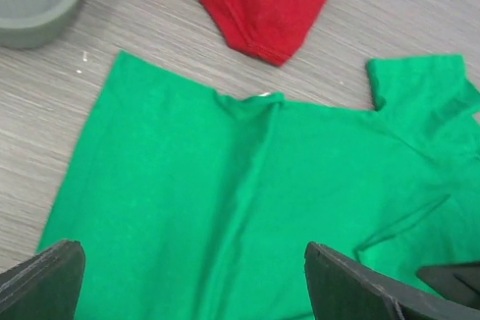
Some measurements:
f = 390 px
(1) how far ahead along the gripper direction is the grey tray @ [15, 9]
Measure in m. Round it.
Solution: 0.30
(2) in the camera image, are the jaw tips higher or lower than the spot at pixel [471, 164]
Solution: lower
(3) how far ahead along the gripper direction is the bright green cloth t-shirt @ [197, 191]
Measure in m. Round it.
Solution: 0.17
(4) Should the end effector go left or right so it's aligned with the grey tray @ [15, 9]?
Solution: left
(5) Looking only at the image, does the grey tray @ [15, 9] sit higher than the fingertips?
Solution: yes
